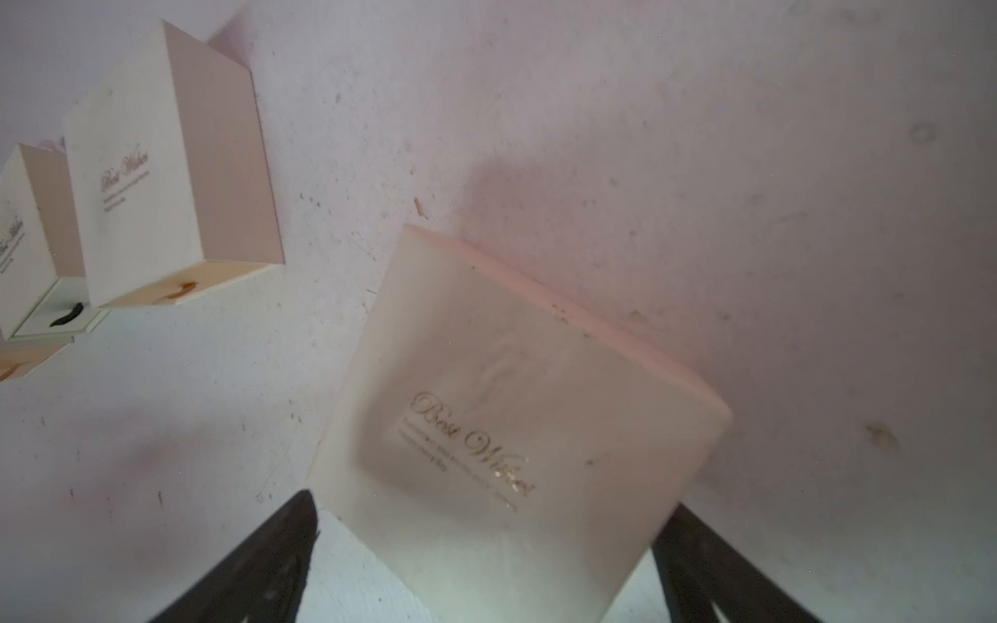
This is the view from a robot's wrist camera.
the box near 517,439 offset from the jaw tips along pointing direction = 0.6 centimeters
